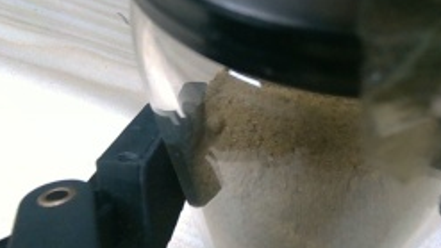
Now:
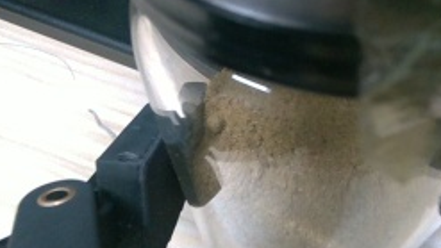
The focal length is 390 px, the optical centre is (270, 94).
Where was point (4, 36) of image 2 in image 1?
out of view
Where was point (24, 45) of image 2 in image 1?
out of view
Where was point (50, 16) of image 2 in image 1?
out of view
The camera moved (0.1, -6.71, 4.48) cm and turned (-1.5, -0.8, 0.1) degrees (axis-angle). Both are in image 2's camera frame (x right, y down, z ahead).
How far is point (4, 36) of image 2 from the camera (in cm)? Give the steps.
Match in image 1: out of view, so can't triangulate
Estimated depth ≈ 23.5 cm
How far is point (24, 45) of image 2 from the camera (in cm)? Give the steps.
Match in image 1: out of view, so can't triangulate
Estimated depth ≈ 23.1 cm
